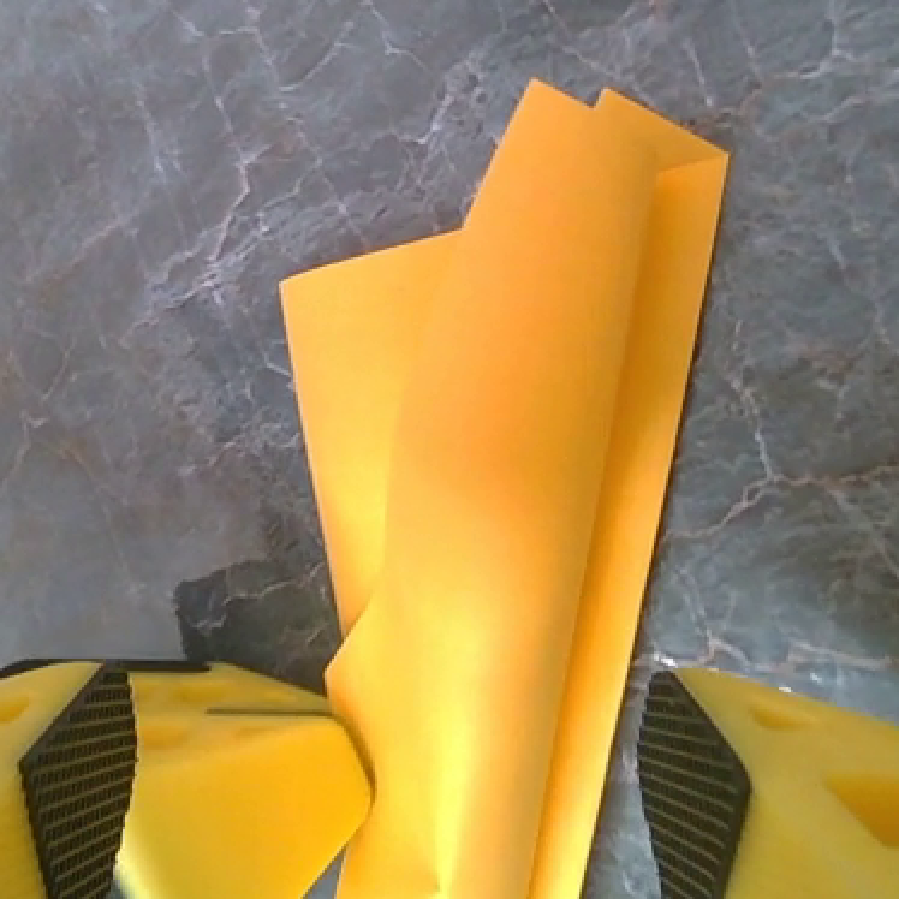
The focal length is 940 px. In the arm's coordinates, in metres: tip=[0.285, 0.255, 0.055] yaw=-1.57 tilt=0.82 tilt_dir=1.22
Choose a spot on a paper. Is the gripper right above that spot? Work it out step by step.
Paper: at (532, 505)
Spot straight below the gripper: (561, 609)
Offset right in the picture ≈ -0.003 m
Offset up in the picture ≈ 0.013 m
Picture right, in the arm's axes = (cos(yaw), sin(yaw)) = (cos(-1.57), sin(-1.57)) = (0.001, -1.000)
Picture up, in the arm's axes = (-sin(yaw), cos(yaw)) = (1.000, 0.001)
Move = offset right × picture right + offset up × picture up = -0.003 × (0.001, -1.000) + 0.013 × (1.000, 0.001) = (0.013, 0.003) m
Goal = tip + move = (0.285, 0.255) + (0.013, 0.003) = (0.298, 0.258) m
Length of the move = √(0.013² + 0.003²) = 0.013 m
Lined up (within 0.02 m)? 0.013 < 0.02, so yes
